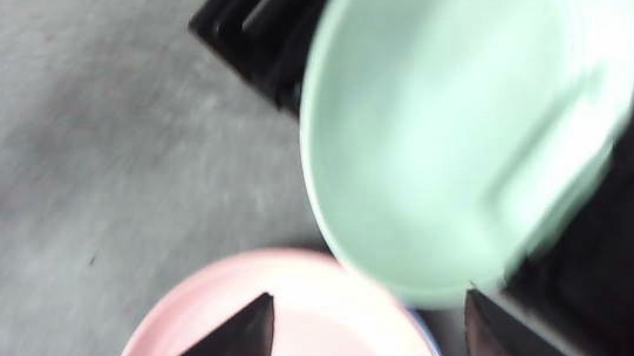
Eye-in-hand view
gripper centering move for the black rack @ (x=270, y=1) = Left 5.7 centimeters / up 5.9 centimeters
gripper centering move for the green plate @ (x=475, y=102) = Right 5.5 centimeters / up 1.3 centimeters
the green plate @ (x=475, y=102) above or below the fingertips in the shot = Above
